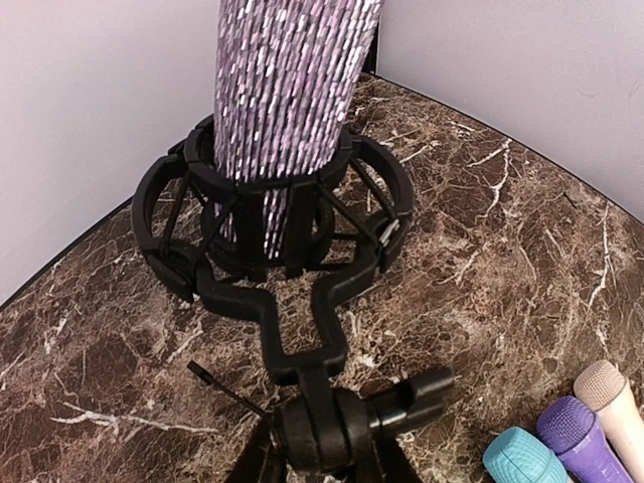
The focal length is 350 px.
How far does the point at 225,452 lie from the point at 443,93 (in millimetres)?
617

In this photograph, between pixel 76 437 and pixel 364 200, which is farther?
pixel 364 200

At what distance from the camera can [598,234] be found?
1.072 ft

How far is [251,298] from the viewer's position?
8.8cm

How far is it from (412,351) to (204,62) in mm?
406

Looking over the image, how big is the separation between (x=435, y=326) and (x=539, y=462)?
0.145 metres

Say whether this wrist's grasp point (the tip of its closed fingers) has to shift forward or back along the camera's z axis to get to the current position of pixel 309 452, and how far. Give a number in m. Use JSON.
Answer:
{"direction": "back", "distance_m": 0.033}

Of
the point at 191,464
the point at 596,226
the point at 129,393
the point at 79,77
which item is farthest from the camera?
the point at 596,226

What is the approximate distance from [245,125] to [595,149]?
1.848 feet

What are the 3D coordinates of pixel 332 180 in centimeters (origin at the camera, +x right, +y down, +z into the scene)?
(0.5, -1.8, 9.8)

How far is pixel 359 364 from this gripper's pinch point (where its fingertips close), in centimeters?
17.9

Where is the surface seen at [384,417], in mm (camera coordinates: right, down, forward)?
(14, 35, 63)

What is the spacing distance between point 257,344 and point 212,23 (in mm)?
376

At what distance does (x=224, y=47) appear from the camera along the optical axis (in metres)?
0.069

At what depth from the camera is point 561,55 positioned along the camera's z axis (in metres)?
0.356

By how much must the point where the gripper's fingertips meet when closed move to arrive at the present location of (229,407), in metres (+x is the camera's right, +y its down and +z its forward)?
(-0.068, 0.074, 0.152)

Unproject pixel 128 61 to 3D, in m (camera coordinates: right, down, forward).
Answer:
(-0.207, -0.202, 0.311)

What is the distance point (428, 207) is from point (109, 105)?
37.6cm

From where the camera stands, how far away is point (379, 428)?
62mm

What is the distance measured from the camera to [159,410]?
0.241 m

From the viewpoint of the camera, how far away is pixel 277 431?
0.208ft

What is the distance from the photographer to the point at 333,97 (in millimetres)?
79

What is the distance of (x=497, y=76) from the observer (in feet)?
1.502

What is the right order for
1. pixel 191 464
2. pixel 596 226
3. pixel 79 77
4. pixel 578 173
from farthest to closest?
pixel 578 173 → pixel 596 226 → pixel 79 77 → pixel 191 464

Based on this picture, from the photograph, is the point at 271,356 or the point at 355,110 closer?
the point at 271,356

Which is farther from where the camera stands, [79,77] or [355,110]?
[355,110]

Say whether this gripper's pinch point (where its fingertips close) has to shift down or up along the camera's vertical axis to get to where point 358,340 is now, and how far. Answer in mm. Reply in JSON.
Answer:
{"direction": "down", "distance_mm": 26}
